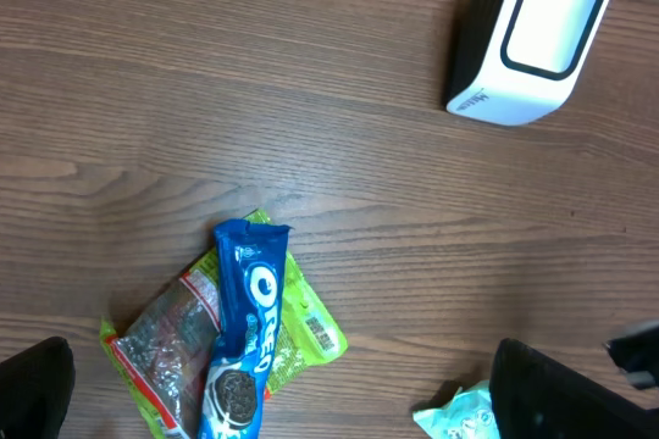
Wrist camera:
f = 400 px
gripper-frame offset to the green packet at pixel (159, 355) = left: 8.7 cm, down: 14.6 cm, forward: 14.8 cm
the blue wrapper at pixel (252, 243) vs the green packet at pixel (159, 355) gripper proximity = blue wrapper
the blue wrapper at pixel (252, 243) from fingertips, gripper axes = left: 1.8 cm, down: 6.9 cm, forward: 18.0 cm
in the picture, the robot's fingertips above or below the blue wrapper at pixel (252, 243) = below
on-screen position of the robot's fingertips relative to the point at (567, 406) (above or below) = above
